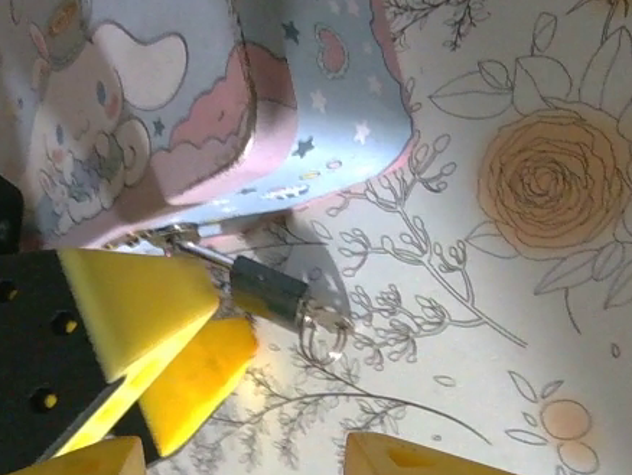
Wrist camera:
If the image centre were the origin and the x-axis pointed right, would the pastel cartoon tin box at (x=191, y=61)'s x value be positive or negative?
Negative

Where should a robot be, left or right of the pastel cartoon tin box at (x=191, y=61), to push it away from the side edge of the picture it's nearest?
Left

